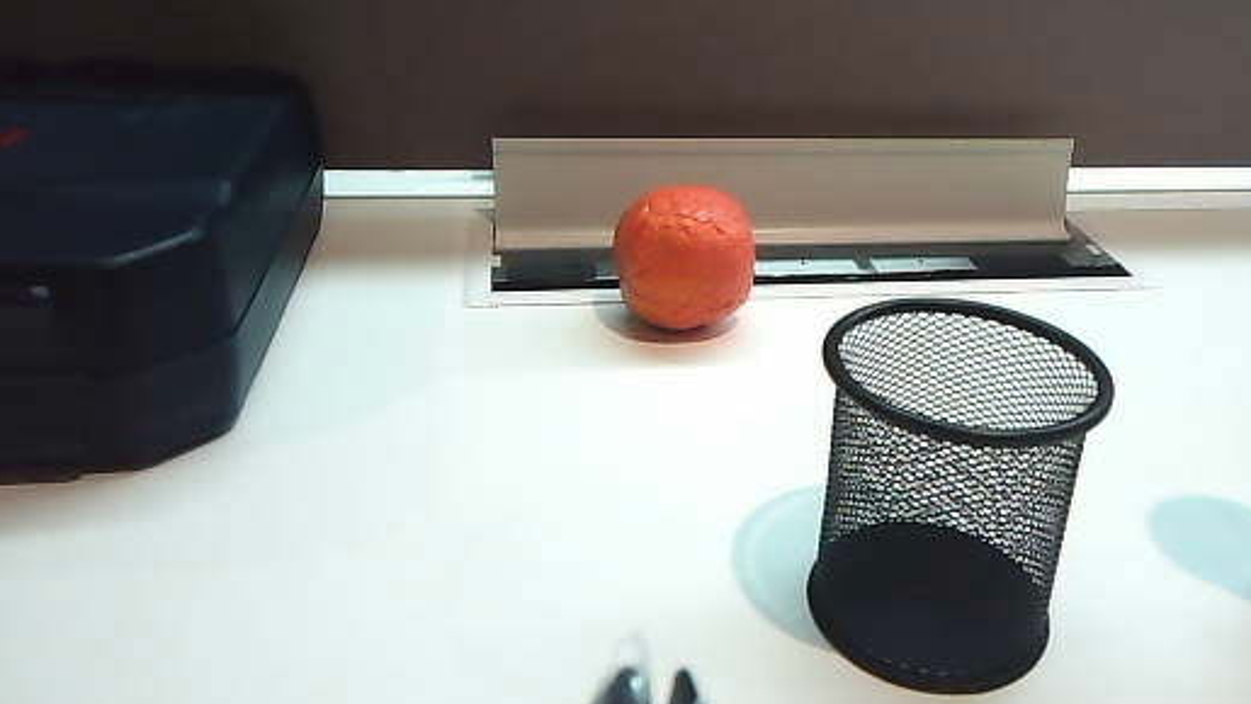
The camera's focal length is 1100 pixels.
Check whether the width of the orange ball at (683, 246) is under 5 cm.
No
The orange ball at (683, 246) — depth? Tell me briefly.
The orange ball at (683, 246) sits 51.8 cm from the camera.
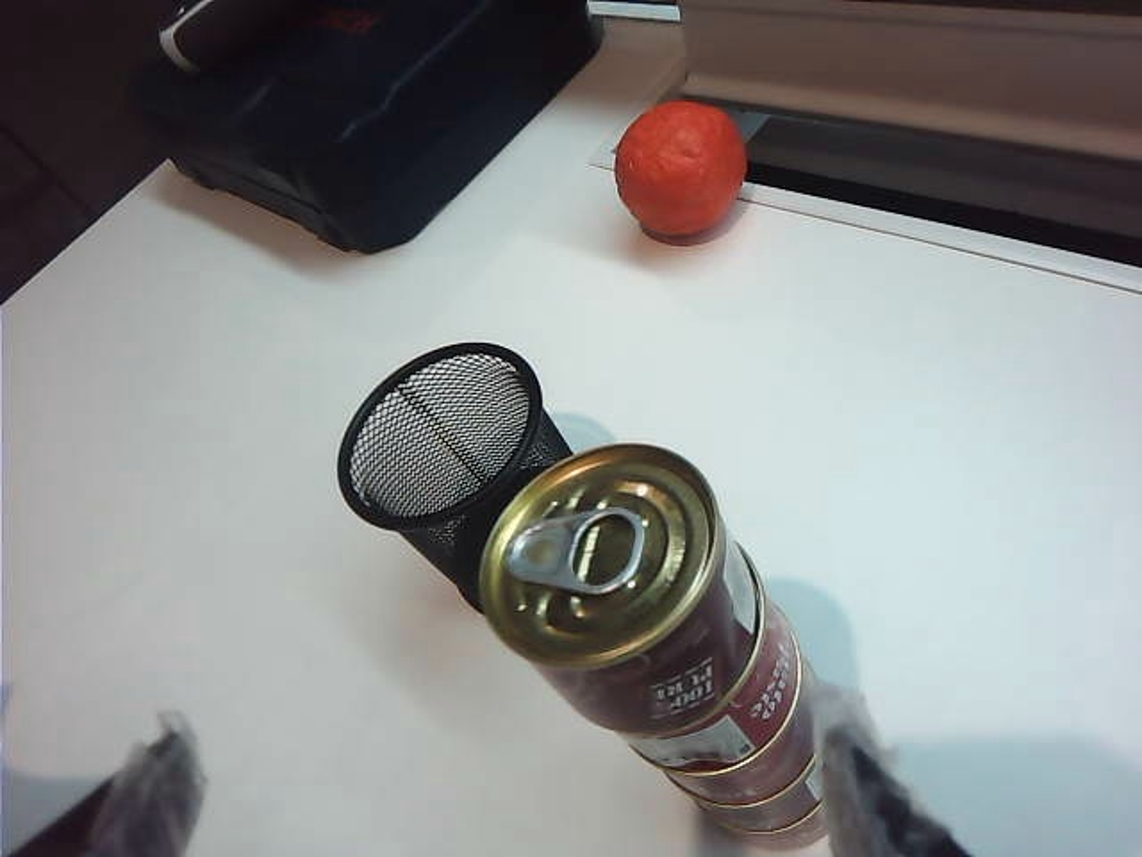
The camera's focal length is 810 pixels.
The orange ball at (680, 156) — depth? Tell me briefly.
The orange ball at (680, 156) sits 43.5 cm from the camera.
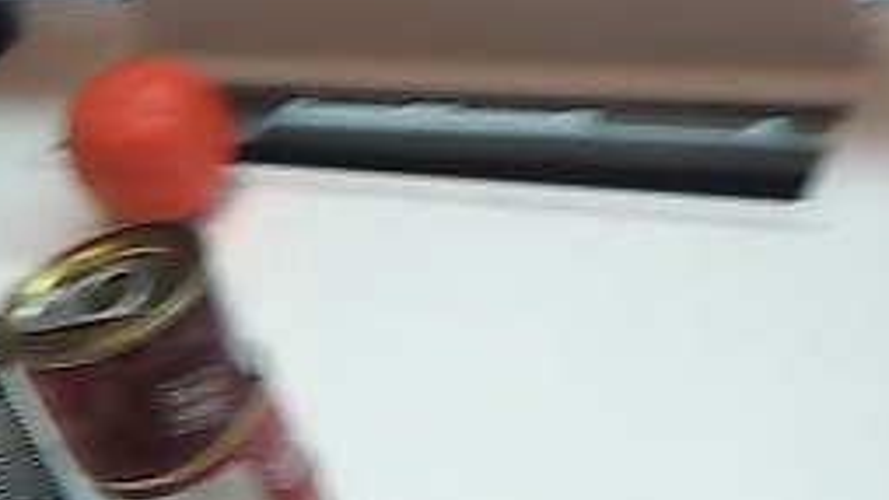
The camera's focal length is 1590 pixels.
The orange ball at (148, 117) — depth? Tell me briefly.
The orange ball at (148, 117) sits 66.5 cm from the camera.
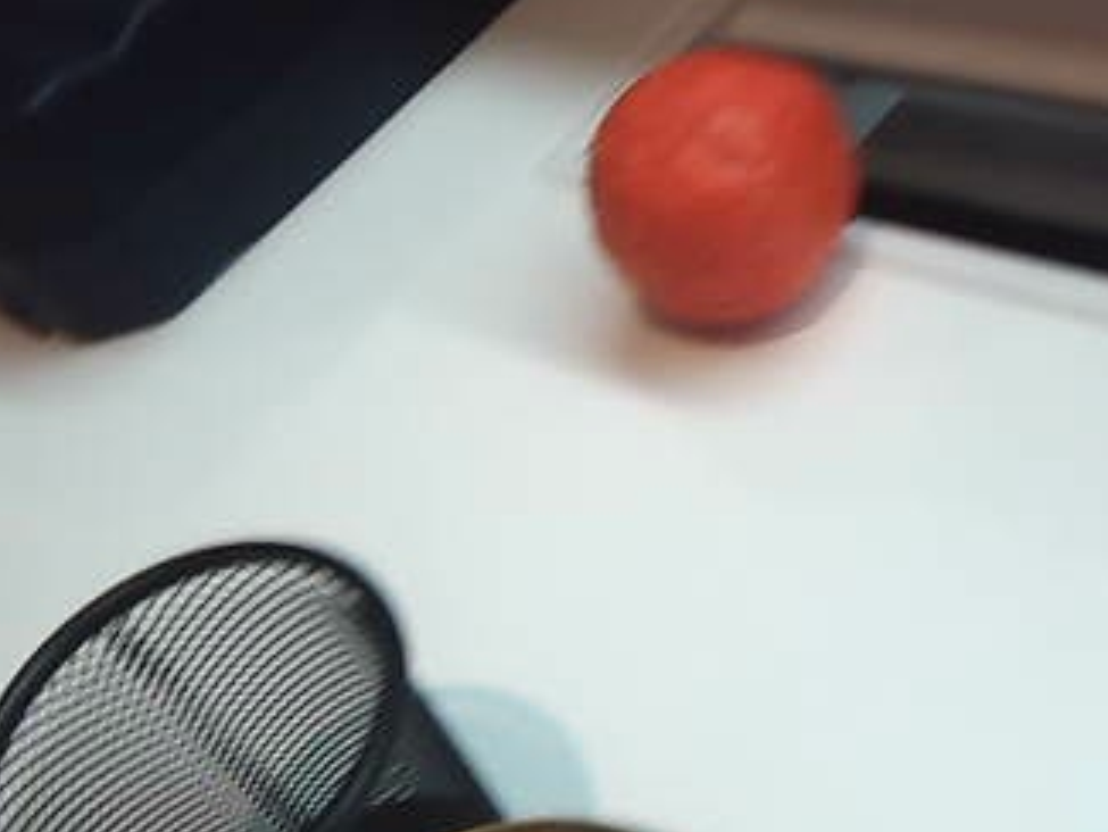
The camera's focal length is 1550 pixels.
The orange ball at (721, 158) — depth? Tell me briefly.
The orange ball at (721, 158) sits 40.0 cm from the camera.
